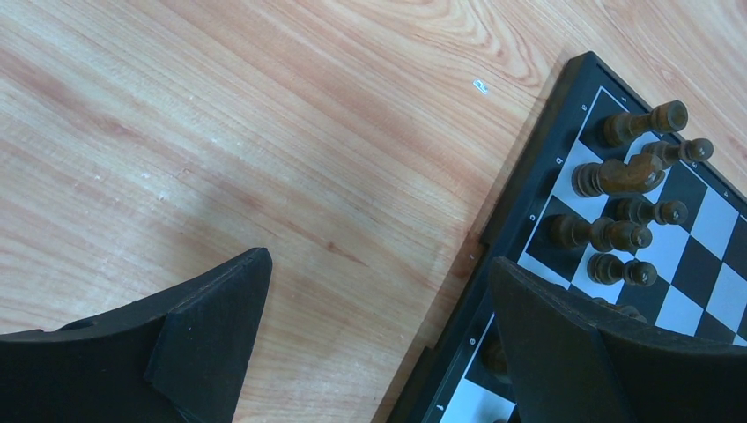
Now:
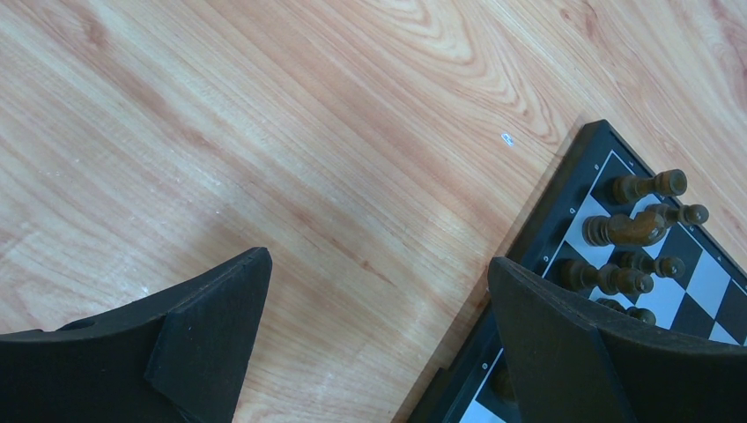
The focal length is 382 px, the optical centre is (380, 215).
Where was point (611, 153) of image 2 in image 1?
[601, 90]
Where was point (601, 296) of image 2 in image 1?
[595, 253]
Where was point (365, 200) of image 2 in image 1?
[321, 175]
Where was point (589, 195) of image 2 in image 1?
[578, 140]
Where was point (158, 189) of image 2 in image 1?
[76, 190]
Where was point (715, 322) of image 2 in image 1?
[723, 263]
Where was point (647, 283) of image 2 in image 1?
[645, 236]
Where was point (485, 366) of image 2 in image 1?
[473, 341]
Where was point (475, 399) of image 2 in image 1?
[464, 377]
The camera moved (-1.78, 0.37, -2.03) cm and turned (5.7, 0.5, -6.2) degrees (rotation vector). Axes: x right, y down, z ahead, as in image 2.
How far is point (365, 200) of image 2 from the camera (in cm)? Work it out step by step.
In image 1: (321, 175)
Lens distortion: small
Corrected for the turn = (321, 175) rotated by (-5.7, -0.5, 6.2) degrees = (321, 207)
Shift in x = 321 - 365 = -44 px
Pixels from centre = 321 - 380 = -59 px
Depth = (focal length * move right - pixels from centre * move ahead) / shift = (382 * (-1.78) - (-59) * (-2.03)) / (-44) = (-679.96 - 119.77) / (-44) = -799.73 / (-44) = 18.2 cm
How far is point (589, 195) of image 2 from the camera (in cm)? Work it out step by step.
In image 1: (578, 140)
Lens distortion: small
Corrected for the turn = (578, 140) rotated by (-5.7, -0.5, 6.2) degrees = (576, 200)
Shift in x = 576 - 589 = -13 px
Pixels from centre = 576 - 380 = 196 px
Depth = (focal length * move right - pixels from centre * move ahead) / shift = (382 * (-1.78) - 196 * (-2.03)) / (-13) = (-679.96 - (-397.88)) / (-13) = -282.08 / (-13) = 21.7 cm
